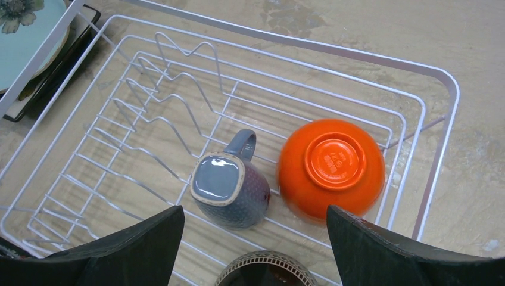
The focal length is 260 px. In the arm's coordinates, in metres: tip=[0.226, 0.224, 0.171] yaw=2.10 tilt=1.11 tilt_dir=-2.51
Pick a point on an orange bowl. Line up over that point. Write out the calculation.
Orange bowl: at (330, 166)
Where the gripper would land: (280, 226)
Error right in the picture ≈ 0.053 m
Error up in the picture ≈ 0.043 m
Picture right, in the arm's axes = (cos(yaw), sin(yaw)) = (cos(2.10), sin(2.10)) = (-0.505, 0.863)
Picture up, in the arm's axes = (-sin(yaw), cos(yaw)) = (-0.863, -0.505)
Move = error right × picture right + error up × picture up = 0.053 × (-0.505, 0.863) + 0.043 × (-0.863, -0.505) = (-0.064, 0.024) m
Goal = tip + move = (0.226, 0.224) + (-0.064, 0.024) = (0.162, 0.248) m
Distance to move = √((-0.064)² + 0.024²) = 0.068 m
Lined up before moving (within 0.02 m)? 0.068 ≥ 0.02, so no
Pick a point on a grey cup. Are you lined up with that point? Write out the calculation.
Grey cup: at (228, 185)
Where the gripper would land: (280, 226)
Error right in the picture ≈ -0.027 m
Error up in the picture ≈ 0.025 m
Picture right, in the arm's axes = (cos(yaw), sin(yaw)) = (cos(2.10), sin(2.10)) = (-0.505, 0.863)
Picture up, in the arm's axes = (-sin(yaw), cos(yaw)) = (-0.863, -0.505)
Move = error right × picture right + error up × picture up = -0.027 × (-0.505, 0.863) + 0.025 × (-0.863, -0.505) = (-0.008, -0.036) m
Goal = tip + move = (0.226, 0.224) + (-0.008, -0.036) = (0.218, 0.188) m
Distance to move = √((-0.008)² + (-0.036)²) = 0.037 m
Lined up (within 0.02 m)? 0.037 ≥ 0.02, so no
